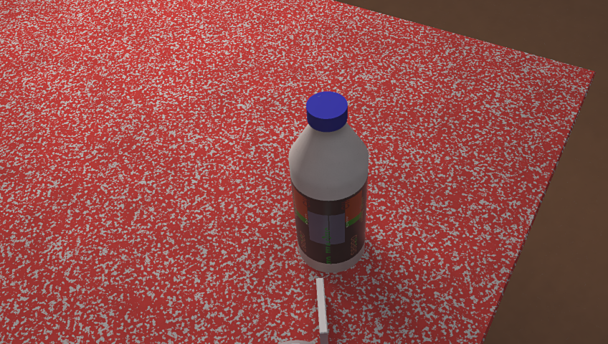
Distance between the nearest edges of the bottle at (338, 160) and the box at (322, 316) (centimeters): 2
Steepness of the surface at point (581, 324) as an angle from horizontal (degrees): 0
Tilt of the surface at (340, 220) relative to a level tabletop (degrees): 90
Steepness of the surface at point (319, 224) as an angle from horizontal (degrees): 90
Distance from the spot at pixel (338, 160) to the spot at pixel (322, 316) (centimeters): 13
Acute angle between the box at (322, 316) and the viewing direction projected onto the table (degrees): 1
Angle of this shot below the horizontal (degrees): 48
